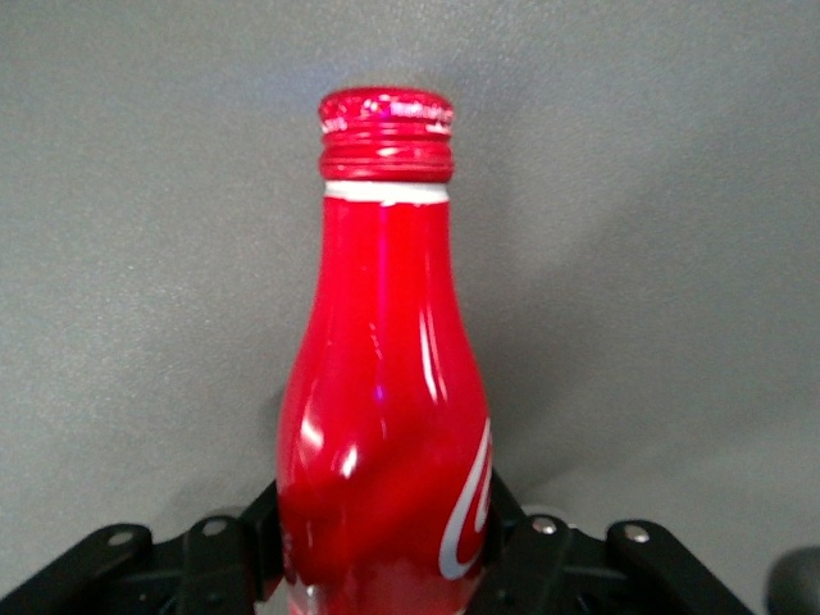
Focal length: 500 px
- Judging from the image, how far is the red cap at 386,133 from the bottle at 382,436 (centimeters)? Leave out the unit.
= 6.1
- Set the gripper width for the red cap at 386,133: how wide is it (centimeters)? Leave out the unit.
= 1.8
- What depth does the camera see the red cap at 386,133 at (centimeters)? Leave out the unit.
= 9.8
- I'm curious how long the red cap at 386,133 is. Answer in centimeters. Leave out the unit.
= 2.6
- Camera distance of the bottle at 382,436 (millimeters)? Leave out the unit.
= 100
